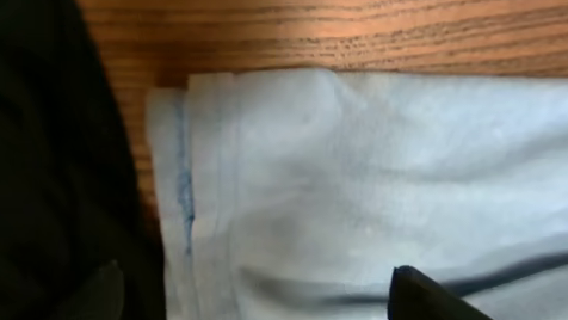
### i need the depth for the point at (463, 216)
About 16.6 centimeters

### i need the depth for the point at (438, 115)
About 15.1 centimeters

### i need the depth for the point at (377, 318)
About 18.1 centimeters

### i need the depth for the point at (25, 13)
About 12.8 centimeters

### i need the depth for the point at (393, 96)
About 14.8 centimeters

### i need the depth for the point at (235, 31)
About 13.9 centimeters

